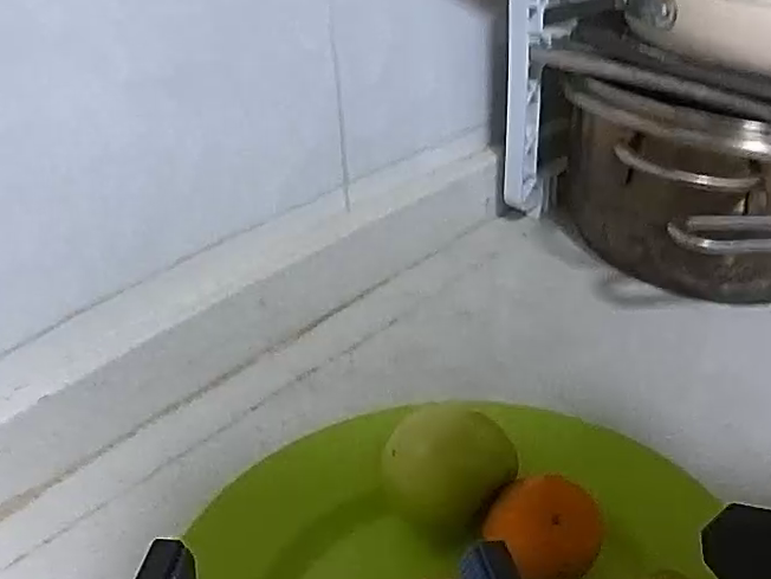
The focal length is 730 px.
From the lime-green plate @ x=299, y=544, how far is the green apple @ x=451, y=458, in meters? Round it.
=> ~0.07 meters
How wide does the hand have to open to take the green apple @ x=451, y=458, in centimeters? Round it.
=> ~4 centimeters
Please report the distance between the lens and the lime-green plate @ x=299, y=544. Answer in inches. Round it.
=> ~11 inches
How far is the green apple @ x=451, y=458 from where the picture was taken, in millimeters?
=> ~249 millimeters
